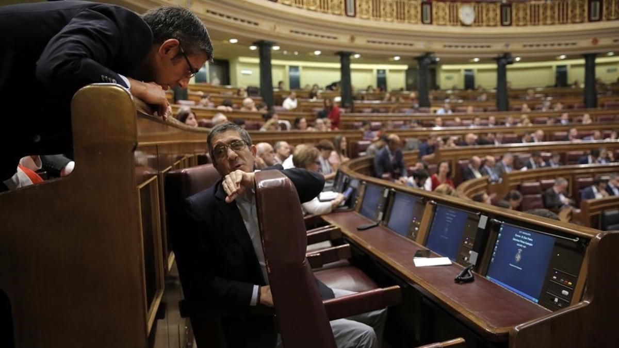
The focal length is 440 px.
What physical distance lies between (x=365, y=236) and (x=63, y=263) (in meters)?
1.49

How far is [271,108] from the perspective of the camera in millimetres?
7801

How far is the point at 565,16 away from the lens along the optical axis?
1122 cm

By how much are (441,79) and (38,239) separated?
1519 cm

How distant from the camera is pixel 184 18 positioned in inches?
34.7

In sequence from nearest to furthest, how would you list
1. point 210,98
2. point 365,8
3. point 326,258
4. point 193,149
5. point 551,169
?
point 326,258
point 193,149
point 551,169
point 210,98
point 365,8

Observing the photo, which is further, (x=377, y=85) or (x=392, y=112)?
(x=377, y=85)

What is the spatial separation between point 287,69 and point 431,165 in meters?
7.91

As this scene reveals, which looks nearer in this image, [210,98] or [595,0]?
[210,98]

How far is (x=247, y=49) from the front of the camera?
10797 mm

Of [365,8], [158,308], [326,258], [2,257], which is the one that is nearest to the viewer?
[2,257]

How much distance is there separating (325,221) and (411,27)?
29.6ft

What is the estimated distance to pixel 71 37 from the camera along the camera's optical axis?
649 mm

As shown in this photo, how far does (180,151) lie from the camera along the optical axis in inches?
73.5

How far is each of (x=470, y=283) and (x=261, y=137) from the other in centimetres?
390

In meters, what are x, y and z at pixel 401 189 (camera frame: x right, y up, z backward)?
(0.45, -0.08, -2.17)

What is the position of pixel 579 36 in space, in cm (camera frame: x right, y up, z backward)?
(686, 349, -1128)

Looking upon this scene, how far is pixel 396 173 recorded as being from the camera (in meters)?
4.90

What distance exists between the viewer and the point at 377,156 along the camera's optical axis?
4.87 metres

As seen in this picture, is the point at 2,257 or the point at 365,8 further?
the point at 365,8

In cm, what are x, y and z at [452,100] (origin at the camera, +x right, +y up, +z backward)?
(373, 191, -1158)

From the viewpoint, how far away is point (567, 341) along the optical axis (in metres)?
0.98

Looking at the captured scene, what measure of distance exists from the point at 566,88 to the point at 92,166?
45.7 feet
